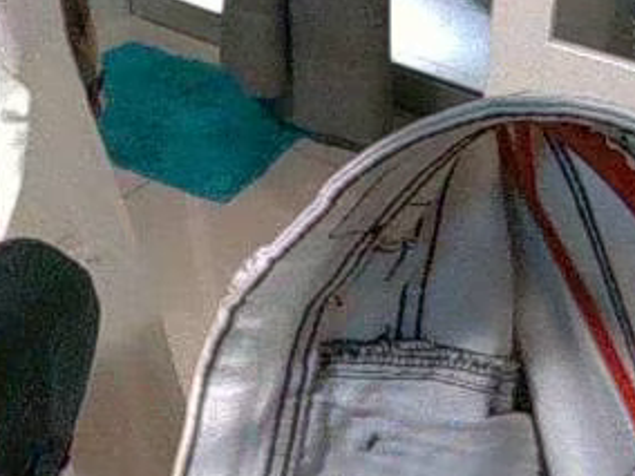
Q: From where the camera is, is pixel (32, 316) the more distant one compared to pixel (329, 224)? (yes/no)
A: no
Q: Please tell me whether pixel (533, 16) or pixel (327, 217) is farther from the camera.
A: pixel (533, 16)
Q: What's the z-distance of pixel (311, 235) from the camera in metres? Round it.
A: 0.24 m
Q: In this picture, how far from the camera is pixel (488, 117) in metres? Round it.
A: 0.22 m
Q: Tell me the distance from the viewpoint to pixel (273, 27). In metres, please. Round it.
A: 1.36 m
Q: Distance between pixel (488, 117) and pixel (327, 217) please
In metres, please. Round it.
A: 0.05 m
